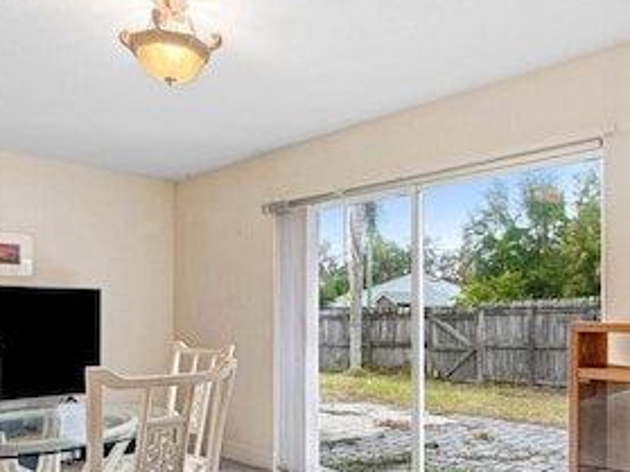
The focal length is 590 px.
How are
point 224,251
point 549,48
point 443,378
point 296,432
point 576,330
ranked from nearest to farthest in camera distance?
point 576,330
point 549,48
point 443,378
point 296,432
point 224,251

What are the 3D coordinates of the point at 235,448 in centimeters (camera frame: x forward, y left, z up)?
(476, 64, -177)

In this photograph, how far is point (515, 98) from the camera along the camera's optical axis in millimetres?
3214

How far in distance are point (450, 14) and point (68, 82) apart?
211 cm

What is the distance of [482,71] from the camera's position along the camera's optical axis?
3.16 metres

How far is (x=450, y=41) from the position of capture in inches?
112

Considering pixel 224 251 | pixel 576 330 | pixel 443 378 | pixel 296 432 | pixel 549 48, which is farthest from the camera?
pixel 224 251

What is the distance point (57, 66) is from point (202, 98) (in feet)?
2.52

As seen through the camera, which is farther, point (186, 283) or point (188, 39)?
point (186, 283)

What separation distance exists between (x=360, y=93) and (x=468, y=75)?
0.63m

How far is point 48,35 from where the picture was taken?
2919mm

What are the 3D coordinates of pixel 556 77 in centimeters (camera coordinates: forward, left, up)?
(304, -126, 80)

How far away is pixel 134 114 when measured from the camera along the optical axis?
396 cm

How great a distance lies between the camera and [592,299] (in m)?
2.91

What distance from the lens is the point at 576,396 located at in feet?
7.61

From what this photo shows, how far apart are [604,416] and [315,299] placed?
241 cm

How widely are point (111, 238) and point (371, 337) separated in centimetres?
259

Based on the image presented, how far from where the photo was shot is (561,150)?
3.01 m

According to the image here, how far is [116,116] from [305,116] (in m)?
1.21

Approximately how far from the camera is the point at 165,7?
8.31 ft

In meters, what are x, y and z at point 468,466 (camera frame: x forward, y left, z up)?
(3.55, -0.99, -1.48)

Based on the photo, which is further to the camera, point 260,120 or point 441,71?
point 260,120

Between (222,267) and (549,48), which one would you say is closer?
(549,48)
